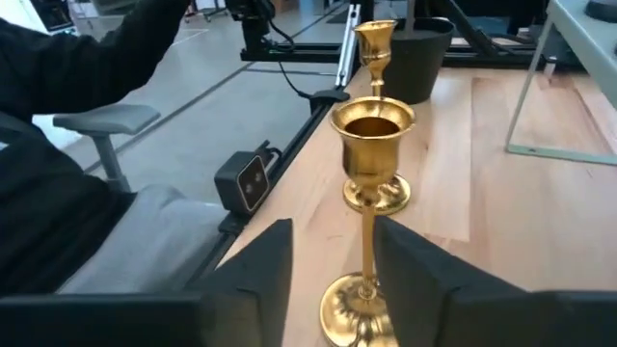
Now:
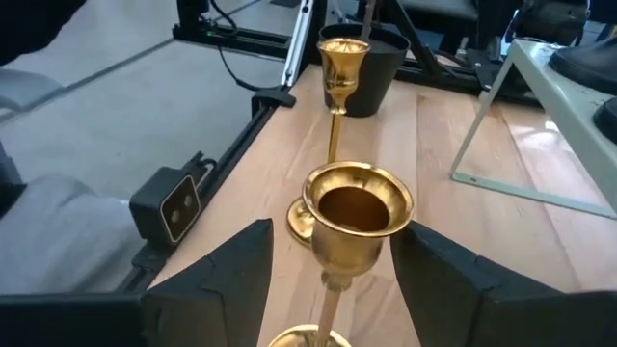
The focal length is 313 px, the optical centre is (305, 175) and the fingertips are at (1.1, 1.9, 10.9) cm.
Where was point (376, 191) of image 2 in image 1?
[388, 116]
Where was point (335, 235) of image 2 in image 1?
[359, 143]
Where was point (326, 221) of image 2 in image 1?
[350, 134]
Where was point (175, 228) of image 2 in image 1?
[250, 199]
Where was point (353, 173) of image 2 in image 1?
[370, 106]
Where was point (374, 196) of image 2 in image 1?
[387, 120]
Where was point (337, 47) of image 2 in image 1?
[369, 27]
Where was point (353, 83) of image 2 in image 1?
[386, 55]
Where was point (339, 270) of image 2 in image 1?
[367, 181]
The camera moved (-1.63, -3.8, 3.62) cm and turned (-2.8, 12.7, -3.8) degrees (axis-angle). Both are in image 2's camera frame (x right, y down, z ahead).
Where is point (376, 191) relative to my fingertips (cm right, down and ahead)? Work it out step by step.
In image 1: (388, 116)
Lens distortion: small
Corrected for the turn = (388, 116) rotated by (2.8, -12.7, 3.8) degrees = (321, 106)
Parallax in y = 106 − 191 = -85 px
Pixels from centre = 106 − 175 = -69 px
Depth = (focal length × move down − pixels from centre × move ahead) / parallax = (313 × (-3.8) − (-69) × 3.62) / (-85) = (-1189.4 − (-249.78)) / (-85) = -939.62 / (-85) = 11.1 cm
Right of the camera = (x − centre x) × depth / focal length = (376 − 305) × 11.1 / 313 = 2.5 cm
Down from the camera = (y − centre y) × depth / focal length = (191 − 175) × 11.1 / 313 = 0.6 cm
From the fingertips = (right, down, depth) − fingertips = (2.5, 0.6, 11.1) − (1.1, 1.9, 10.9) = (1.4, -1.3, 0.2) cm
Between the fingers? maybe
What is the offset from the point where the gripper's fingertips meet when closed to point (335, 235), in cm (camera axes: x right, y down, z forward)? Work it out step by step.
In image 1: (359, 143)
Lens distortion: small
Corrected for the turn = (359, 143) rotated by (2.8, -12.7, 3.8) degrees = (292, 129)
Parallax in y = 129 − 235 = -106 px
Pixels from centre = 129 − 175 = -46 px
Depth = (focal length × move down − pixels from centre × move ahead) / parallax = (313 × (-3.8) − (-46) × 3.62) / (-106) = (-1189.4 − (-166.52)) / (-106) = -1022.88 / (-106) = 9.6 cm
Right of the camera = (x − centre x) × depth / focal length = (335 − 305) × 9.6 / 313 = 0.9 cm
Down from the camera = (y − centre y) × depth / focal length = (235 − 175) × 9.6 / 313 = 1.8 cm
From the fingertips = (right, down, depth) − fingertips = (0.9, 1.8, 9.6) − (1.1, 1.9, 10.9) = (-0.2, -0.1, -1.3) cm
Between the fingers? yes
